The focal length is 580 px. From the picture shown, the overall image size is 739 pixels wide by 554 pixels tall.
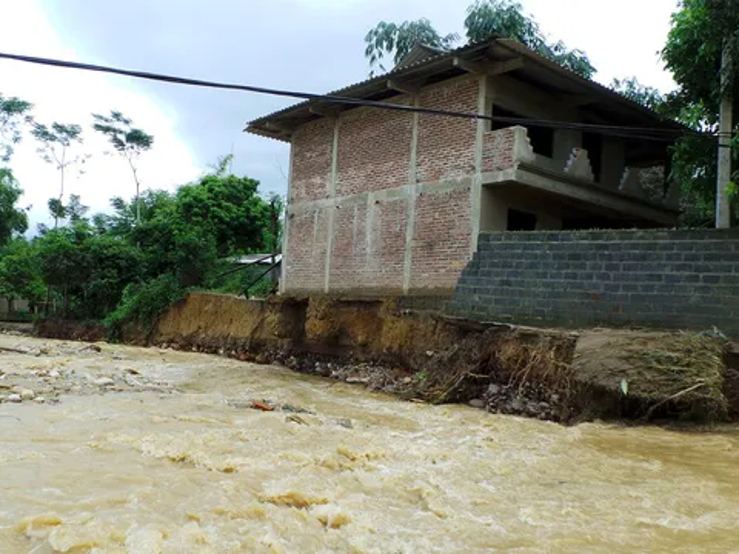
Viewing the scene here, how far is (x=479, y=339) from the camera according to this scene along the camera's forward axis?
9.95 m

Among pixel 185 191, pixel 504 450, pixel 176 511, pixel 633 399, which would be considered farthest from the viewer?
pixel 185 191

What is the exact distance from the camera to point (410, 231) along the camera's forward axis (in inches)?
489

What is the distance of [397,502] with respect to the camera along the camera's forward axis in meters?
4.23

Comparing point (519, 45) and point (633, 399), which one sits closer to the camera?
point (633, 399)

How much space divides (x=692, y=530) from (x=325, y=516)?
2380mm

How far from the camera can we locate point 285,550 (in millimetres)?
3235

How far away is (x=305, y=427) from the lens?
22.2 ft

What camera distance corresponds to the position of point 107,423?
6171 mm

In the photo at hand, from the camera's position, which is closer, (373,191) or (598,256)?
(598,256)

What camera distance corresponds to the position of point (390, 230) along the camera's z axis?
507 inches

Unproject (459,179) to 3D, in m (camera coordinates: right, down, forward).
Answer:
(1.78, -1.95, 11.71)

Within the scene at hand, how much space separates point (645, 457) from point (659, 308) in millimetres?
3177

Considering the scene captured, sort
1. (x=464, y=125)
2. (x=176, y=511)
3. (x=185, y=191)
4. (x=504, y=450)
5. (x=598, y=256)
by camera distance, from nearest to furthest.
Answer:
(x=176, y=511) < (x=504, y=450) < (x=598, y=256) < (x=464, y=125) < (x=185, y=191)

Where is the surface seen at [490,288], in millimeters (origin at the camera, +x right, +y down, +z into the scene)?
(2111, 202, 10369)

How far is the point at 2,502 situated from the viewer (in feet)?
11.6

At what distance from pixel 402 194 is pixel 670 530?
31.3 ft

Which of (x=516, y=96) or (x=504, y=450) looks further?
(x=516, y=96)

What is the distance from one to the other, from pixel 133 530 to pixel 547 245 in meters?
7.93

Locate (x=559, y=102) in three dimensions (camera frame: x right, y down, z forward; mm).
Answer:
(4214, -3892, 13230)

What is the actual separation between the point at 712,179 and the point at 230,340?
12329 mm

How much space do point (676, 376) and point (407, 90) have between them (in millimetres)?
7914

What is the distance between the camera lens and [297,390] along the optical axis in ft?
34.8
